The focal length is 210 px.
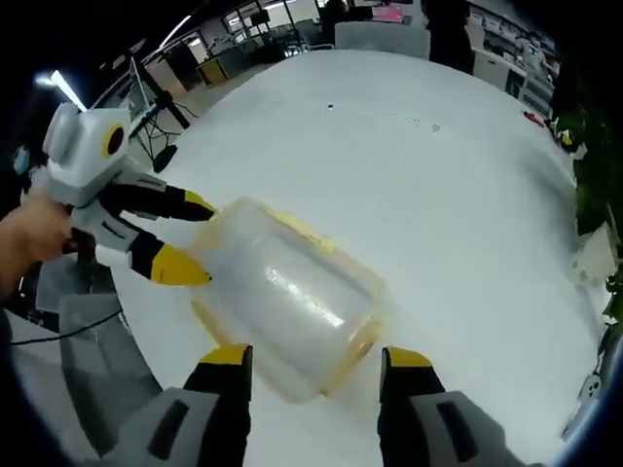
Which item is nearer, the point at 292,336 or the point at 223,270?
the point at 292,336

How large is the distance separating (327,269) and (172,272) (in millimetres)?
151

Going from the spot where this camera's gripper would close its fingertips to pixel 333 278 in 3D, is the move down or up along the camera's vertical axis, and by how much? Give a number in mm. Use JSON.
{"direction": "up", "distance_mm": 24}

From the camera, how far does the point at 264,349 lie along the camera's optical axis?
198 millimetres

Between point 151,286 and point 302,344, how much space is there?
0.936ft

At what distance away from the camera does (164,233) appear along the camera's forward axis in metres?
0.31

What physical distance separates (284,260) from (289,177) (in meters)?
0.13

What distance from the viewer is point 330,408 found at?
0.16 meters

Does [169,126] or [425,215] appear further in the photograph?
[169,126]

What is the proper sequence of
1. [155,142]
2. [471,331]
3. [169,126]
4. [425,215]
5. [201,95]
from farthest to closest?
[201,95] → [169,126] → [155,142] → [425,215] → [471,331]

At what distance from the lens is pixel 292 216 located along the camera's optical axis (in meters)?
0.26

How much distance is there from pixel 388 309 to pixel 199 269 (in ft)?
0.58

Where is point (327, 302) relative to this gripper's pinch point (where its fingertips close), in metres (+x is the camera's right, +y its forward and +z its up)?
(0.004, 0.076, 0.001)

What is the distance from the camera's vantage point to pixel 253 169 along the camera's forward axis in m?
0.31

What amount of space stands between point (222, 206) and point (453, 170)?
351 millimetres

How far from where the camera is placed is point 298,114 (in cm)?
35.6

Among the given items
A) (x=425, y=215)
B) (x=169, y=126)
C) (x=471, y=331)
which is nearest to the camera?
(x=471, y=331)

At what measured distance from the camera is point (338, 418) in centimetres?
15.2

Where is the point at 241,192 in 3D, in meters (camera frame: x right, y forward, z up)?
(-0.109, 0.296, 0.087)

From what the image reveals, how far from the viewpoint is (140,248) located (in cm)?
11.1

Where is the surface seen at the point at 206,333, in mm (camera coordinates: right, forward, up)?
(-133, 219, -107)

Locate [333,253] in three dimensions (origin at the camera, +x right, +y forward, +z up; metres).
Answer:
(0.023, 0.223, -0.005)

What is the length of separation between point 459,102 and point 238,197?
526 mm

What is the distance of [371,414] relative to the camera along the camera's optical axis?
14.7 cm

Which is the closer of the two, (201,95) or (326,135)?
(326,135)

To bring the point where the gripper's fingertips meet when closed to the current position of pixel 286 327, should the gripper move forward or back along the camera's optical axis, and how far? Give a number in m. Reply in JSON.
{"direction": "forward", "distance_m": 0.075}

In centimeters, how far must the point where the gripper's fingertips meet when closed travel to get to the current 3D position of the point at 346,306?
7.4
